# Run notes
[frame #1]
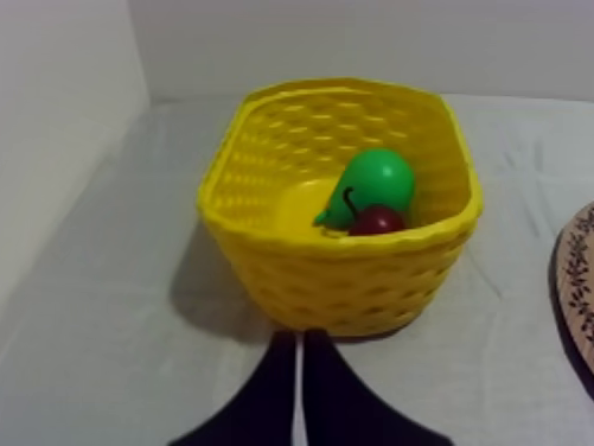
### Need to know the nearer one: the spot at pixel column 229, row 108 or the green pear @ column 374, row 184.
The green pear @ column 374, row 184.

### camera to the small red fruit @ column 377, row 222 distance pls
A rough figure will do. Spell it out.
Thirty-seven centimetres.

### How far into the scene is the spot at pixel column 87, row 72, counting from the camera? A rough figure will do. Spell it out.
Fifty-five centimetres.

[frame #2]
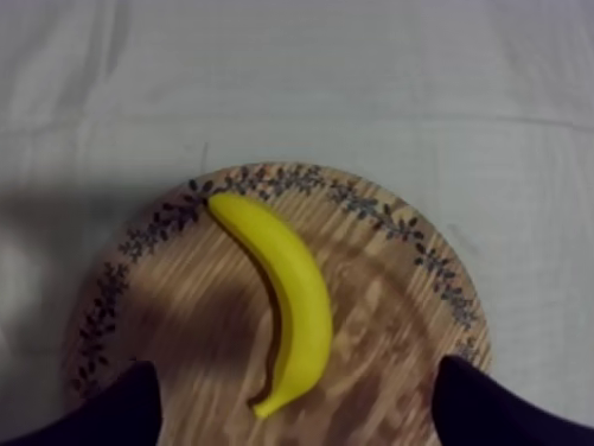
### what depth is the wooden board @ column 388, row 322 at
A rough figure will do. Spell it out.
Thirty-four centimetres.

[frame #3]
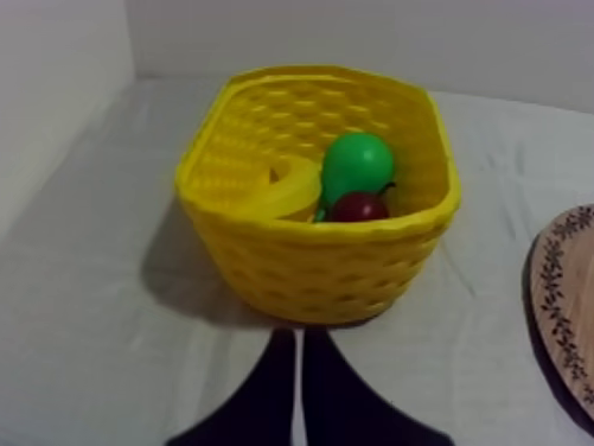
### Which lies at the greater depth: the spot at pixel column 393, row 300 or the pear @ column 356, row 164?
The pear @ column 356, row 164.

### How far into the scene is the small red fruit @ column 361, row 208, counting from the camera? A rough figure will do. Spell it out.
Thirty-six centimetres.

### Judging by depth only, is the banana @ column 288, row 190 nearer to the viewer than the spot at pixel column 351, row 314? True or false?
False.

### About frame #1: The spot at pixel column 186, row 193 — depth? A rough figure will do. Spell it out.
Fifty-two centimetres.

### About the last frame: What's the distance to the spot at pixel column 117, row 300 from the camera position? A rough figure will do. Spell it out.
Thirty-six centimetres.

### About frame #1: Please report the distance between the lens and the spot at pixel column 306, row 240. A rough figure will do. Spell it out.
Twenty-seven centimetres.

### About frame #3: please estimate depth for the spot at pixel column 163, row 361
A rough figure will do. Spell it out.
Thirty-two centimetres.

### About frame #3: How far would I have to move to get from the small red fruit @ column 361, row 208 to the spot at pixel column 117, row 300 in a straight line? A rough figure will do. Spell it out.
Twenty-two centimetres.

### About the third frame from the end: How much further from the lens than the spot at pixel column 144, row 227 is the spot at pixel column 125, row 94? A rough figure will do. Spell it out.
Eighteen centimetres.

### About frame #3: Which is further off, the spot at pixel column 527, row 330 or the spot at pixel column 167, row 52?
The spot at pixel column 167, row 52.

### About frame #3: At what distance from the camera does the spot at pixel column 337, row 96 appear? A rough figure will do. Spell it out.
Forty-four centimetres.

